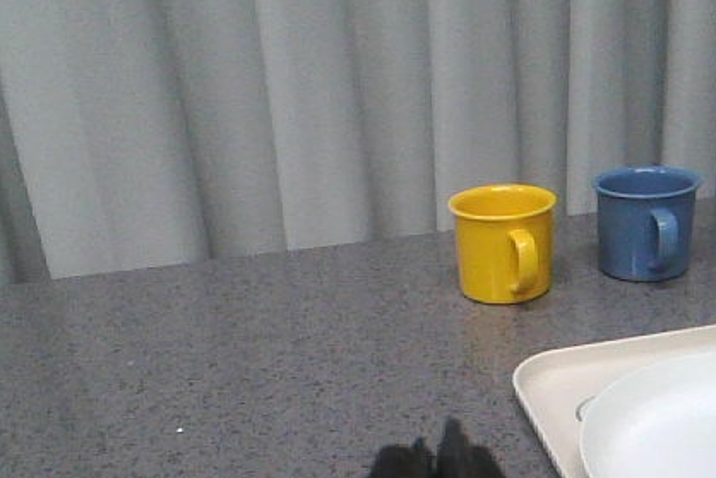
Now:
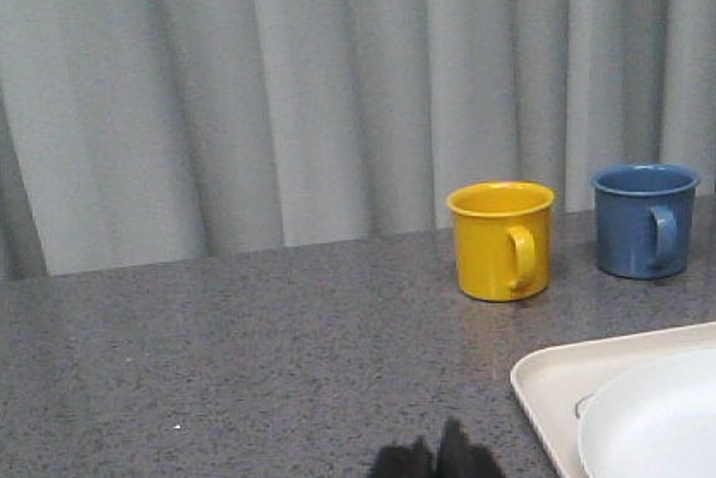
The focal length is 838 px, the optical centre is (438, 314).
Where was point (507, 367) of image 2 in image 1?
[509, 370]
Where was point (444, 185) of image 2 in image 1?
[445, 188]
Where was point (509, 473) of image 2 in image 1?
[511, 476]
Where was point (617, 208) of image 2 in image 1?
[618, 210]
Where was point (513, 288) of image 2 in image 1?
[514, 291]
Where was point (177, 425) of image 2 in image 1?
[179, 428]
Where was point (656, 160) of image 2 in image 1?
[657, 163]
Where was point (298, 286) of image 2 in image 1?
[300, 290]
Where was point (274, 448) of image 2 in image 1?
[277, 451]
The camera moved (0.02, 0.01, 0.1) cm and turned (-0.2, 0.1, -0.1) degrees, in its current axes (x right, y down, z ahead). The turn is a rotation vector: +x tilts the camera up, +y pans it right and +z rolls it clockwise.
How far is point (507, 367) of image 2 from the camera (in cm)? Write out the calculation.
Match in image 1: (509, 370)
Lens distortion: small
With the camera's turn undone = (509, 370) rotated by (0.2, -0.1, 0.1) degrees = (507, 367)
Parallax in x = 507 - 507 = 0 px, too small to triangulate
Estimated depth ≈ 51.5 cm
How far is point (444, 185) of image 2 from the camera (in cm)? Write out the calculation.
Match in image 1: (445, 188)
Lens distortion: small
With the camera's turn undone = (445, 188) rotated by (0.2, -0.1, 0.1) degrees = (444, 185)
Parallax in x = 444 - 444 = 0 px, too small to triangulate
Estimated depth ≈ 76.0 cm
